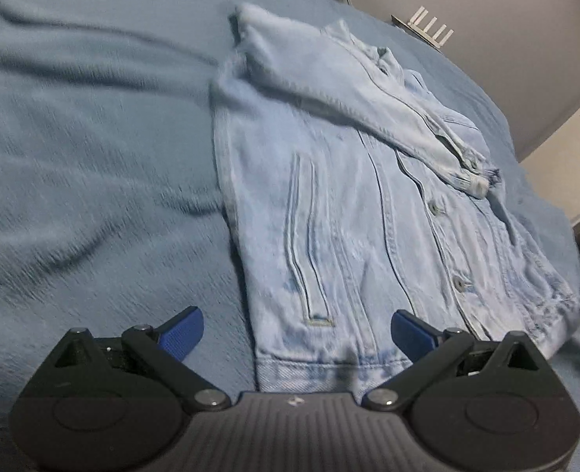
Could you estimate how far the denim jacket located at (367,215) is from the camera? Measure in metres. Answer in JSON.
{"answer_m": 0.26}
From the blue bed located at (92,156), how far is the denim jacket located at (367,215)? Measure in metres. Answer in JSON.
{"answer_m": 0.23}
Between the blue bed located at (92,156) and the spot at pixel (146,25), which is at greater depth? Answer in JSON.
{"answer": "spot at pixel (146,25)"}
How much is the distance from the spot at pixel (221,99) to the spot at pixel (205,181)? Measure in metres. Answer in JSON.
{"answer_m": 0.10}
